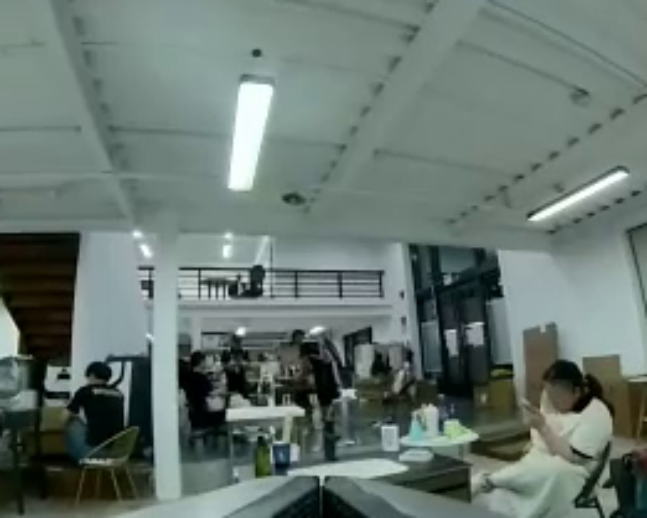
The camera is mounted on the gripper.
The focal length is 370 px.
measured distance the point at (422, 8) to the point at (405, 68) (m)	0.38
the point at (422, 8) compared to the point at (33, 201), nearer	point at (422, 8)
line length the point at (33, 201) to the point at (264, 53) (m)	2.94
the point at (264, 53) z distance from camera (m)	2.04
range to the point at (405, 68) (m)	2.09
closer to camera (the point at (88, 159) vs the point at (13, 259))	point at (88, 159)
